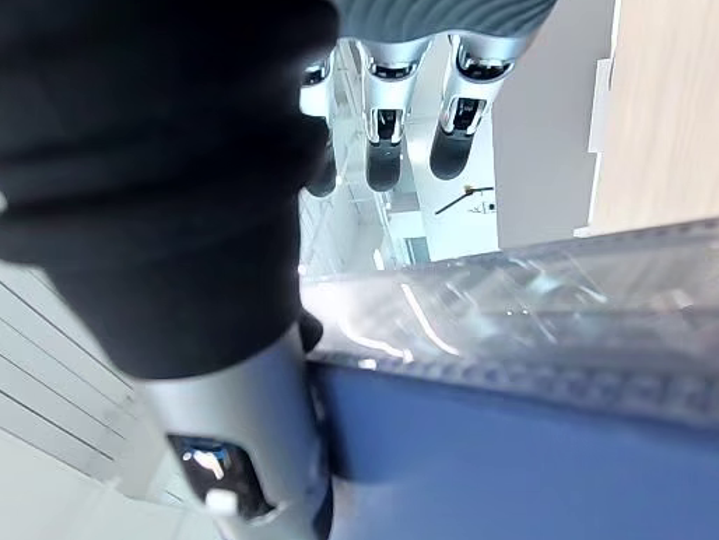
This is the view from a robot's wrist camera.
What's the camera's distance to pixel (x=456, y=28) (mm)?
94 millimetres
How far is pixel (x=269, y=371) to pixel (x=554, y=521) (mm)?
62 millimetres
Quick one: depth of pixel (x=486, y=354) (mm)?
83 millimetres
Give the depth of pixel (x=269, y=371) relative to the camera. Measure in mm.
70 millimetres
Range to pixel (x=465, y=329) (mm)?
91 millimetres
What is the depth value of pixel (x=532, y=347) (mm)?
81 millimetres
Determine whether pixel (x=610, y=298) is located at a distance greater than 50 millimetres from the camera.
yes
